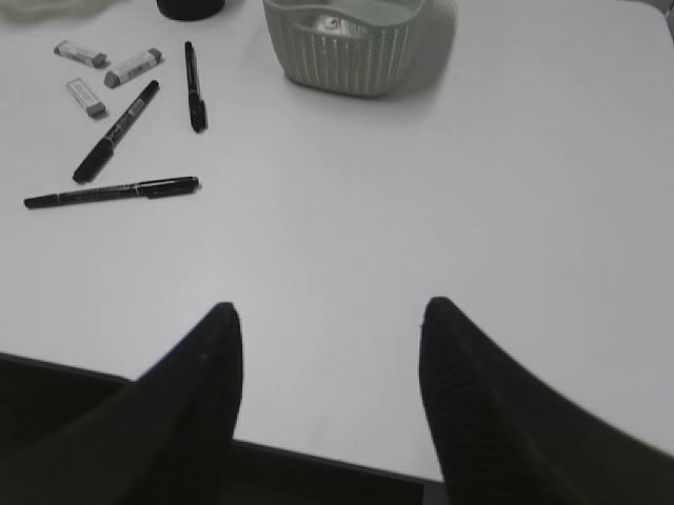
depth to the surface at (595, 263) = 39.3 centimeters
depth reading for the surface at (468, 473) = 9.1 centimeters
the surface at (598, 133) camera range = 48.0 centimeters
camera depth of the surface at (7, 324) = 36.2 centimeters
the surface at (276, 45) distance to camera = 49.4 centimeters
